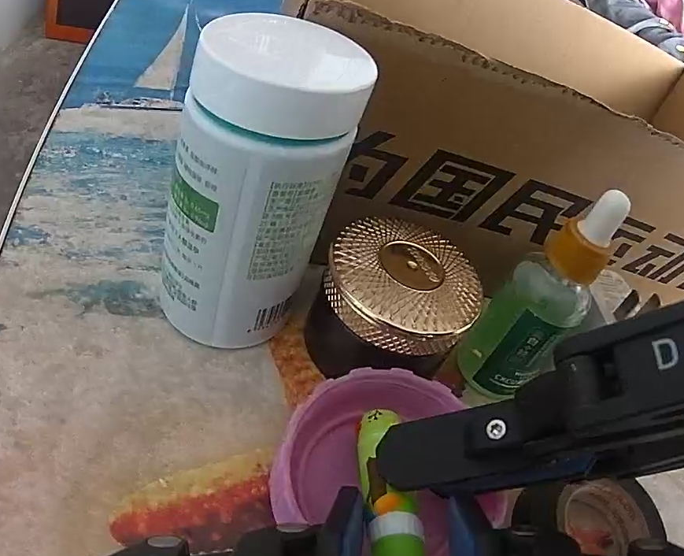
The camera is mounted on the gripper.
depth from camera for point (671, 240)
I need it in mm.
around 243 millimeters
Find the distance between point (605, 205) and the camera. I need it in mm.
around 179 millimeters
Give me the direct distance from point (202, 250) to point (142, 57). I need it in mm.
around 239 millimeters
